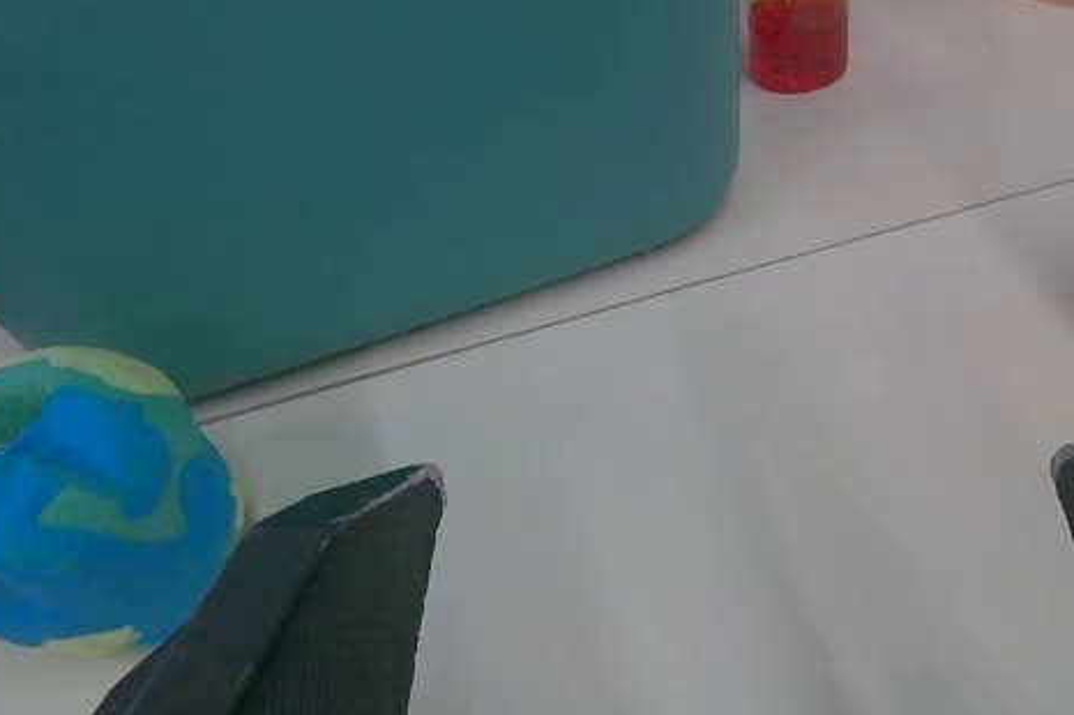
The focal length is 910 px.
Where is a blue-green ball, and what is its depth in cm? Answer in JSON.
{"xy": [77, 499], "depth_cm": 18.3}
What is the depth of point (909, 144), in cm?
33.4
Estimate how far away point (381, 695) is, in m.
0.08
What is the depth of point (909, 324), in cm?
26.4
